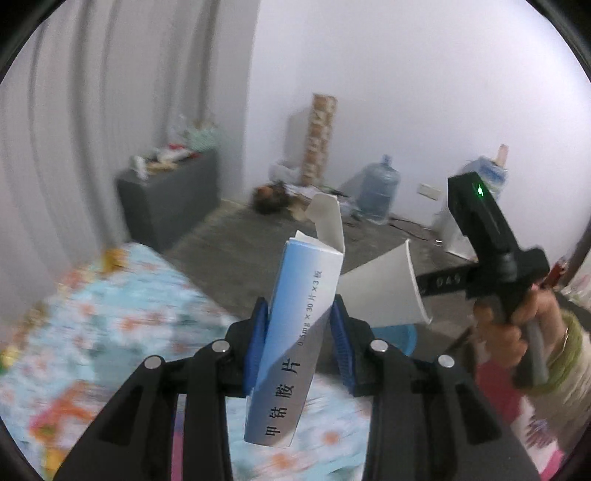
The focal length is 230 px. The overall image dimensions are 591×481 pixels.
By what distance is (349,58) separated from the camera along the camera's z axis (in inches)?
45.33

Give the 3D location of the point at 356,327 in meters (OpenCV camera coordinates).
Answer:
(0.026, 0.034, 0.092)

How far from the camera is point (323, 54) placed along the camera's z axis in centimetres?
119.8

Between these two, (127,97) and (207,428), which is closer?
(207,428)

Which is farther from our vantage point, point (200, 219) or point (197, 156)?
point (200, 219)

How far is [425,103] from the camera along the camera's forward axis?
1.129 metres

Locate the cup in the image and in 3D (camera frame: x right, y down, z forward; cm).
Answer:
[384, 292], at (6.7, 3.3, 16.0)

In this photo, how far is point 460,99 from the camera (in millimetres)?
985

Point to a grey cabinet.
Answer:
(170, 192)

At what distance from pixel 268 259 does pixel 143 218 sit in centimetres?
68.4

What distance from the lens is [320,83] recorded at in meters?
1.341

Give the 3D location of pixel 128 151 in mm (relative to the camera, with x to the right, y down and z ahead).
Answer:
(-898, -524, 896)

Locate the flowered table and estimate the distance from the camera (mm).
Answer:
(111, 318), 257 mm

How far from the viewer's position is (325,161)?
5.229 ft

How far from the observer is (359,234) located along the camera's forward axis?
1428mm

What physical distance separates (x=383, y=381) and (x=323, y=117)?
159.7 centimetres

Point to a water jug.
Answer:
(381,192)

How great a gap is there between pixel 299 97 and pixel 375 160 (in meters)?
0.747

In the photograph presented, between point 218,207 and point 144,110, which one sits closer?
point 144,110

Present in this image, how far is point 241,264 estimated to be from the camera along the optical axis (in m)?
1.102

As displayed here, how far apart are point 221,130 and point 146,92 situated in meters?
0.564
